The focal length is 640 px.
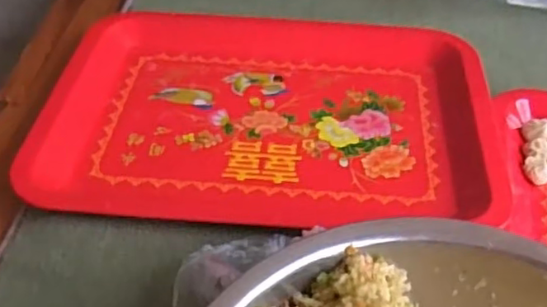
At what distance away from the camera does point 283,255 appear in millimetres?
357

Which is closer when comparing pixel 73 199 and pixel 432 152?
pixel 73 199

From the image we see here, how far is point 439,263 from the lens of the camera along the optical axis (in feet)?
1.25

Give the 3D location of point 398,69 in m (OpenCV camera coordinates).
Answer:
(0.120, -0.080, 0.618)

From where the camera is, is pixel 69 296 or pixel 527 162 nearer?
pixel 69 296

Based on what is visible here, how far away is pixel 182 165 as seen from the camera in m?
0.52

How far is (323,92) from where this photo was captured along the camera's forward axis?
23.31 inches

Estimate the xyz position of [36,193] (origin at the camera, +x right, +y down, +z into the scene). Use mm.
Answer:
(-177, 30, 473)

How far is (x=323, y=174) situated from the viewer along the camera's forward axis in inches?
20.10

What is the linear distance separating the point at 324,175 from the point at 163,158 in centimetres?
13.3

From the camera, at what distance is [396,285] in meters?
0.37

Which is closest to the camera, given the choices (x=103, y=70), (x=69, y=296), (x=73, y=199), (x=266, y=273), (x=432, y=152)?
(x=266, y=273)

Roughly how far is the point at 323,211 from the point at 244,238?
0.07 m

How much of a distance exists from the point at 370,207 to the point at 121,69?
0.913 feet

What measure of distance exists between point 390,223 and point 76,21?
46.1 cm

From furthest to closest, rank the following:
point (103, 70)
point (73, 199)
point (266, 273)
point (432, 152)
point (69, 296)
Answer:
point (103, 70) > point (432, 152) > point (73, 199) > point (69, 296) > point (266, 273)

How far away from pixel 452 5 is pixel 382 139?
0.25 metres

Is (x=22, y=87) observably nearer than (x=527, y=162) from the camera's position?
No

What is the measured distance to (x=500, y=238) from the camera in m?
0.37

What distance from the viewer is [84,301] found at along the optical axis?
42.1 centimetres

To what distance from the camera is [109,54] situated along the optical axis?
616mm

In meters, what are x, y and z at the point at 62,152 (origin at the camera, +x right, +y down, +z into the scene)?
(-0.172, -0.001, 0.516)

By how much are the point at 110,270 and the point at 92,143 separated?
13.7 centimetres
